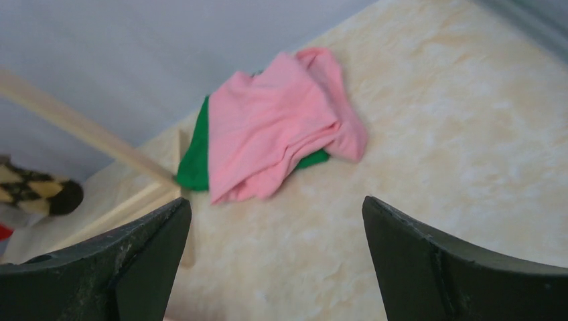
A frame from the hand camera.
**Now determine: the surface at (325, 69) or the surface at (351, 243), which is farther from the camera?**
the surface at (325, 69)

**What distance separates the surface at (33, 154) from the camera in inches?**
26.0 inches

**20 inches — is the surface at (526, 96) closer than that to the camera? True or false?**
true

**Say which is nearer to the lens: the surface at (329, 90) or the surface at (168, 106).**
the surface at (329, 90)

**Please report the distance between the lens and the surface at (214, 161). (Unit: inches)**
16.6 inches

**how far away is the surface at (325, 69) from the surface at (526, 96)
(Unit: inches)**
9.4 inches

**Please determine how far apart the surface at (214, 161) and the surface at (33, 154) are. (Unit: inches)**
21.1 inches

